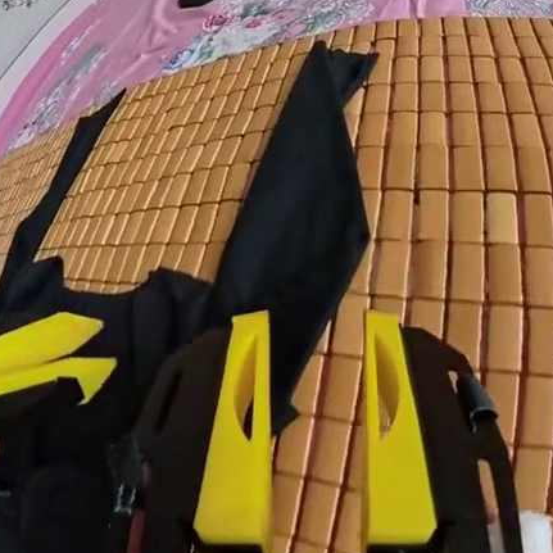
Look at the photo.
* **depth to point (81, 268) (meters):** 0.373
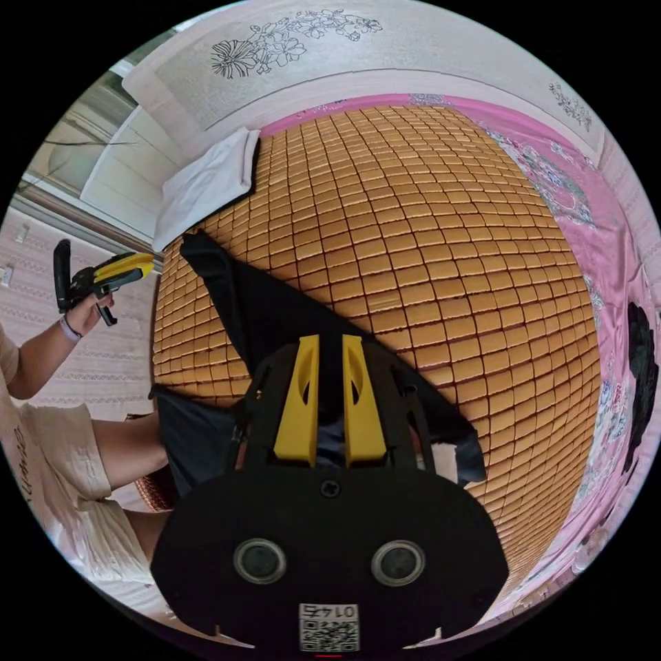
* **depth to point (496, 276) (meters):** 0.195
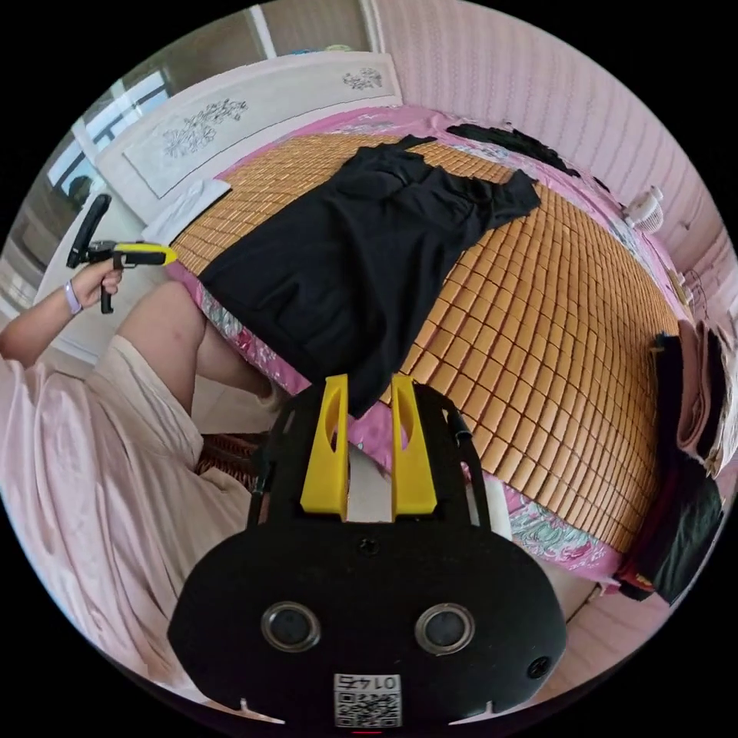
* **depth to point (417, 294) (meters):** 0.250
